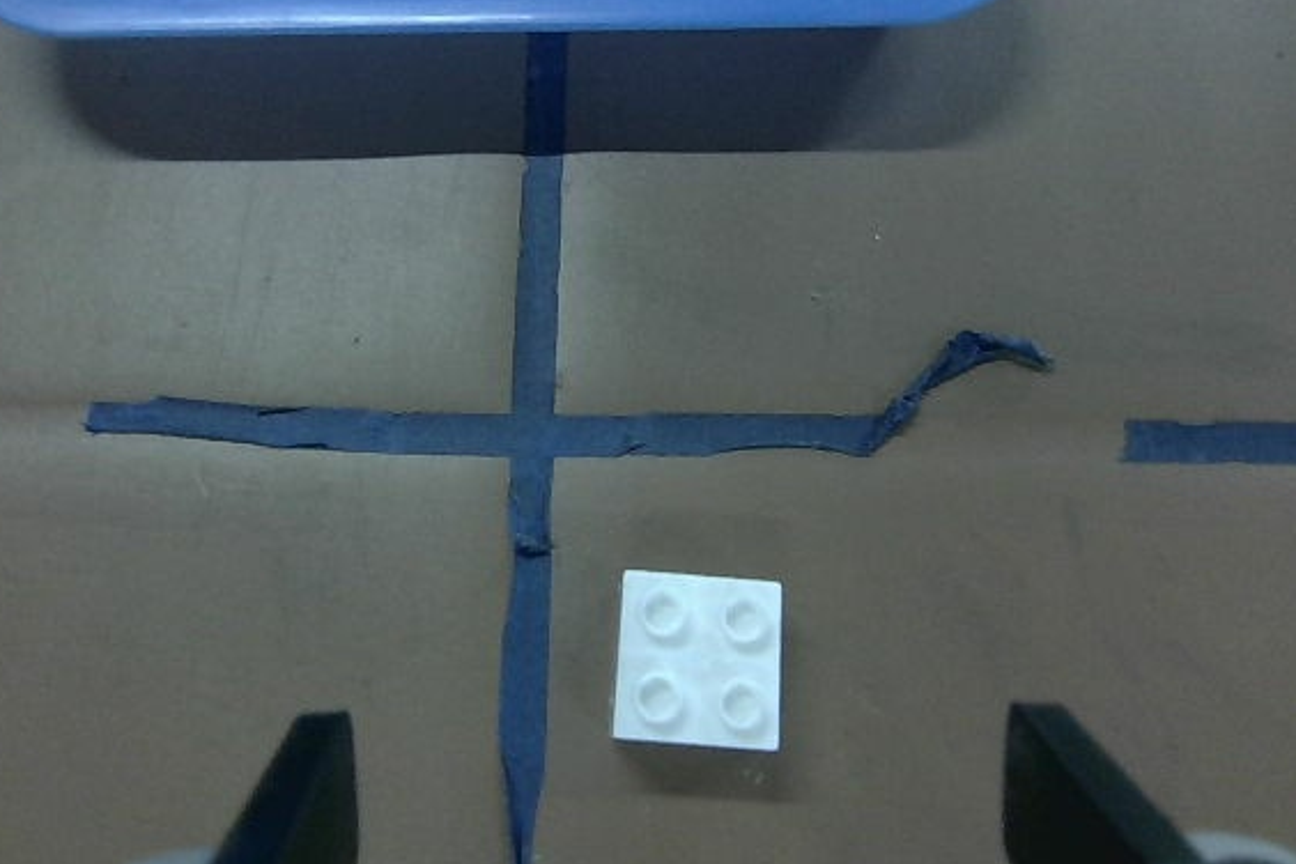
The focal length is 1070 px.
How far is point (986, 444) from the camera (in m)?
0.242
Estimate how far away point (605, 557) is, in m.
0.234
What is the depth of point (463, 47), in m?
0.279
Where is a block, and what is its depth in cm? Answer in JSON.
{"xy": [699, 635], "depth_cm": 20.9}
